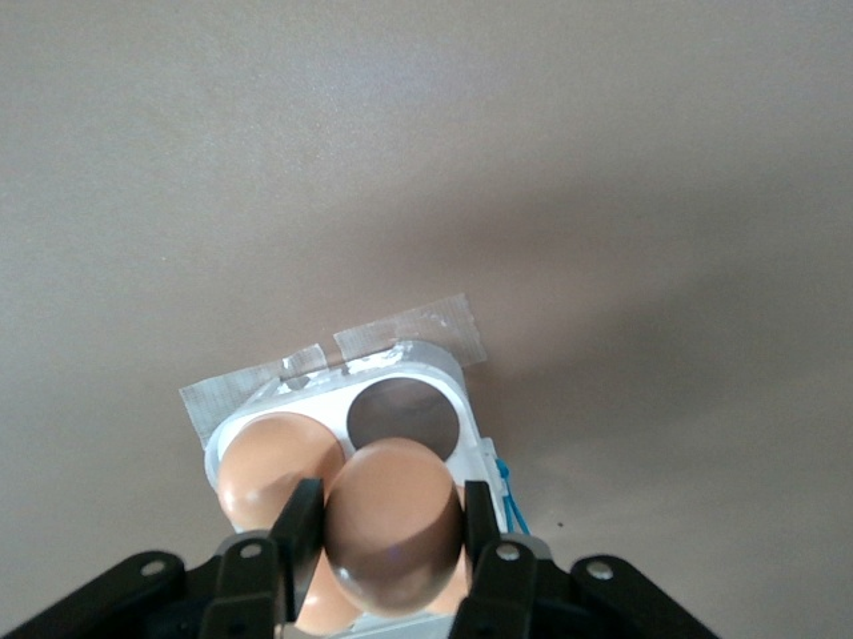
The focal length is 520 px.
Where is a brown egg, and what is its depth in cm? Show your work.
Location: (283, 449)
Opposite edges: (220, 500), (331, 431)
Size in pixels = √((331 - 220)² + (500 - 431)²) = 131 px
Actual size ≈ 4.3 cm
Depth = focal length × actual size / size in pixels = 520 × 4.3 / 131 = 17.1 cm
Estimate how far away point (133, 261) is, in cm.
20.9
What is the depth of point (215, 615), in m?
0.09
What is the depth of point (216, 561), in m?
0.12
